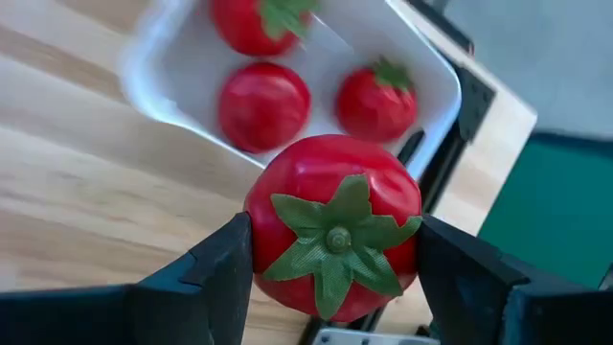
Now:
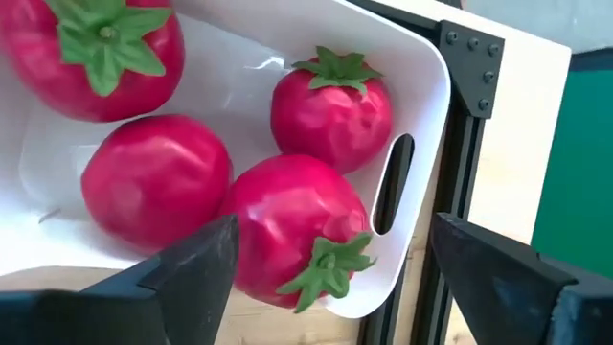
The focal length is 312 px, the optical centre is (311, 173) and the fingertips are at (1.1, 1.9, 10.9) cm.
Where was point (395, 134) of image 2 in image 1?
[414, 127]
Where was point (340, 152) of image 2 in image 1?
[381, 128]
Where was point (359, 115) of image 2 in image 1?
[400, 109]
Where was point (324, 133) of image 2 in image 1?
[375, 113]
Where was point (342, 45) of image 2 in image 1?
[395, 56]
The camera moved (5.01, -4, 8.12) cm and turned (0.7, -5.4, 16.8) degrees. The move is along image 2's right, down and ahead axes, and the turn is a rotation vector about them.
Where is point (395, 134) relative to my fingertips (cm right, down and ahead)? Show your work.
Same point in image 1: (414, 127)
Lens distortion: small
Without the rotation = (414, 127) rotated by (-0.7, 5.4, -16.8) degrees = (429, 96)
Parallax in y = 96 - 134 = -38 px
Pixels from centre = 96 - 173 = -77 px
Depth = (focal length * move down - pixels from centre * move ahead) / parallax = (312 * (-4) - (-77) * 8.12) / (-38) = (-1248 - (-625.24)) / (-38) = -622.76 / (-38) = 16.4 cm
Right of the camera = (x - centre x) * depth / focal length = (395 - 311) * 16.4 / 312 = 4.4 cm
Down from the camera = (y - centre y) * depth / focal length = (134 - 173) * 16.4 / 312 = -2.0 cm
Offset = (right, down, depth) - fingertips = (4.4, -2.0, 16.4) - (1.1, 1.9, 10.9) = (3.3, -3.9, 5.5) cm
Between the fingers? no
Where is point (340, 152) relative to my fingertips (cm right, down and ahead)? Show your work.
Same point in image 1: (381, 128)
Lens distortion: small
Without the rotation = (381, 128) rotated by (-0.7, 5.4, -16.8) degrees = (396, 108)
Parallax in x = 396 - 340 = 56 px
Pixels from centre = 396 - 311 = 85 px
Depth = (focal length * move right - pixels from centre * move ahead) / parallax = (312 * 5.01 - 85 * 8.12) / 56 = (1563.12 - 690.2) / 56 = 872.92 / 56 = 15.6 cm
Right of the camera = (x - centre x) * depth / focal length = (340 - 311) * 15.6 / 312 = 1.4 cm
Down from the camera = (y - centre y) * depth / focal length = (152 - 173) * 15.6 / 312 = -1.0 cm
Offset = (right, down, depth) - fingertips = (1.4, -1.0, 15.6) - (1.1, 1.9, 10.9) = (0.3, -2.9, 4.7) cm
Between the fingers? no
